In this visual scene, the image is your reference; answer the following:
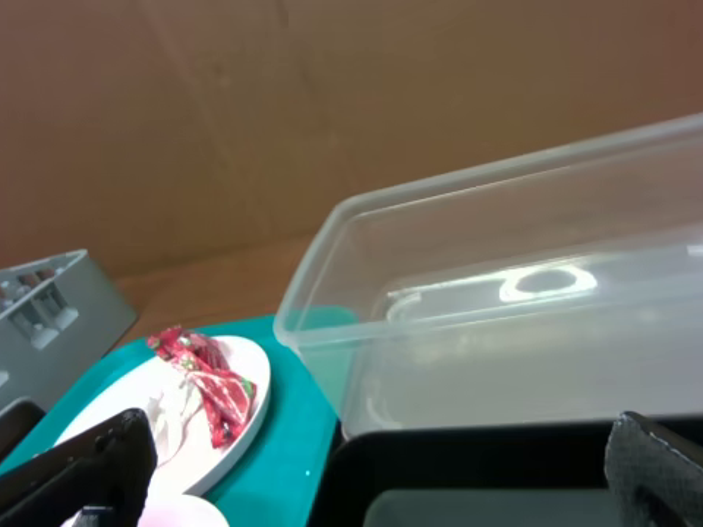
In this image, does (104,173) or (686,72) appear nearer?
(686,72)

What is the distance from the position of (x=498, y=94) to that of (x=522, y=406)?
15.60 inches

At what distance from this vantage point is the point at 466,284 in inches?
16.81

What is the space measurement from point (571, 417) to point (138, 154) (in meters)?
0.620

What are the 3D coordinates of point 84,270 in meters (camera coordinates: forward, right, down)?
(0.568, -0.310, 0.008)

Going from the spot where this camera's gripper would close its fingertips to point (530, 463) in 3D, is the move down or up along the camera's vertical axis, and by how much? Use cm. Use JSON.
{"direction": "down", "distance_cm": 7.0}

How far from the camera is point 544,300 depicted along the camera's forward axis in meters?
0.214

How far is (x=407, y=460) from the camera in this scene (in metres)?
0.266

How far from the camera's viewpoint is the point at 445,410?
0.281 meters

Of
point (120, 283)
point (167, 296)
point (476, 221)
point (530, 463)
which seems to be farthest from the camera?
point (120, 283)

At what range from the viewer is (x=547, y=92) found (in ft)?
1.738

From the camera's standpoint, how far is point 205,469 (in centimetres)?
33.9

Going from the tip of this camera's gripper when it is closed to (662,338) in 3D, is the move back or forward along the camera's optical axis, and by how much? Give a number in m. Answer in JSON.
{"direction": "forward", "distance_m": 0.124}

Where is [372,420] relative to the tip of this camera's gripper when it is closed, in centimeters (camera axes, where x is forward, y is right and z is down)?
(20.7, 0.9, 6.5)

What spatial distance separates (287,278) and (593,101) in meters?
0.412

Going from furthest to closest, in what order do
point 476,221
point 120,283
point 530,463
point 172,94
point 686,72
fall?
point 120,283
point 172,94
point 686,72
point 476,221
point 530,463

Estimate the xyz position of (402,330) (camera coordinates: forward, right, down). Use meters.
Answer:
(0.238, 0.026, 0.034)

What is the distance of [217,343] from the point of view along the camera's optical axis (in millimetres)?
438

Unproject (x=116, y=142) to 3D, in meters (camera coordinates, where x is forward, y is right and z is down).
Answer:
(0.656, -0.316, -0.163)

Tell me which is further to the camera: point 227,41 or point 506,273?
point 227,41

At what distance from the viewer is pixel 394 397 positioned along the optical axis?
0.926 ft

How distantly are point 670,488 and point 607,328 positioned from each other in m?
0.163

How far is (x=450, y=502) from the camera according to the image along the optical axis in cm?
25.9

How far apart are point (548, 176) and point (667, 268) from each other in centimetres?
11.7

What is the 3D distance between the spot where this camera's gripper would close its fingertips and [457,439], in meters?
0.173

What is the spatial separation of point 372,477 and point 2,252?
795mm

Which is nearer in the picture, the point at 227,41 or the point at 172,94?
the point at 227,41
